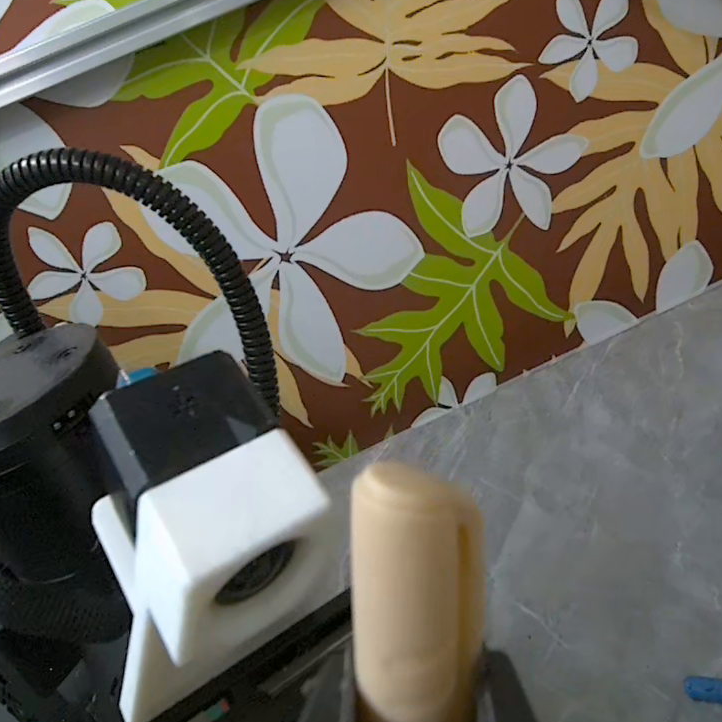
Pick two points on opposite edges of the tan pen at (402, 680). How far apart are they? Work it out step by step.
True size: about 1.4 cm
Opposite edges: (356, 681), (474, 679)
Size in the image = sqrt((474 - 356)^2 + (681 - 679)^2) = 118 px
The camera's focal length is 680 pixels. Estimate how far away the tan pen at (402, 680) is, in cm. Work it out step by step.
Depth = focal length * true size / size in the image = 680 * 1.4 / 118 = 8.1 cm
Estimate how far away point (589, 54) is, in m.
0.636
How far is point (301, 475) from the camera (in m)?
0.128
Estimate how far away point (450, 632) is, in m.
0.079
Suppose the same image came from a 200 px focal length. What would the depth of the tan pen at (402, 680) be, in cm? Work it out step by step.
Depth = focal length * true size / size in the image = 200 * 1.4 / 118 = 2.4 cm
